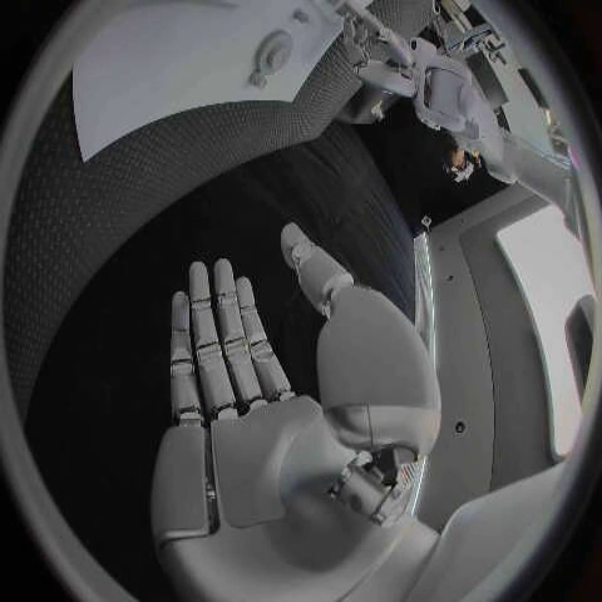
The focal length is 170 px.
Query: Which is closer to the camera if you compare the spot at pixel (x=250, y=151) and the spot at pixel (x=205, y=137)?
Result: the spot at pixel (x=205, y=137)
Query: Which one is more in the foreground, the spot at pixel (x=176, y=152) or the spot at pixel (x=247, y=134)?
Result: the spot at pixel (x=176, y=152)
Query: Camera-wise, the spot at pixel (x=191, y=146) or the spot at pixel (x=236, y=148), which is closer?
Result: the spot at pixel (x=191, y=146)
Query: If I drew a straight line from the spot at pixel (x=247, y=134) to the spot at pixel (x=250, y=151), how long would it be? Roughly is fine.
Result: 7 cm
Query: please estimate depth for the spot at pixel (x=206, y=143)
Roughly is fine.
Result: 20 cm
Query: What's the 3D distance the spot at pixel (x=176, y=152) to the spot at pixel (x=205, y=137)? Roughly is fine.
Result: 5 cm
